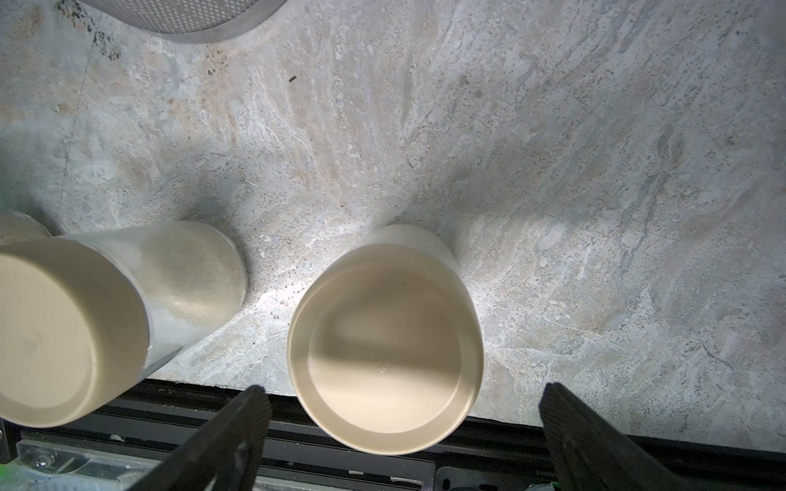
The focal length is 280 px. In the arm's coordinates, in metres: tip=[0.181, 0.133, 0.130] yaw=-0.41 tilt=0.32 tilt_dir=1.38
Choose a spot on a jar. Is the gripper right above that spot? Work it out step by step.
Jar: at (113, 299)
Going straight down, the gripper lands at: (404, 372)
Gap right in the image ≈ -0.135 m
Gap up in the image ≈ 0.020 m
Image right, in the arm's axes = (cos(yaw), sin(yaw)) = (cos(-0.41), sin(-0.41)) = (0.917, -0.399)
Image up, in the arm's axes = (-sin(yaw), cos(yaw)) = (0.399, 0.917)
Move = gap right × image right + gap up × image up = -0.135 × (0.917, -0.399) + 0.020 × (0.399, 0.917) = (-0.116, 0.072) m
Goal = tip + move = (0.181, 0.133) + (-0.116, 0.072) = (0.065, 0.205) m
Length of the move = √((-0.116)² + 0.072²) = 0.137 m
Lined up (within 0.02 m)? 0.137 ≥ 0.02, so no
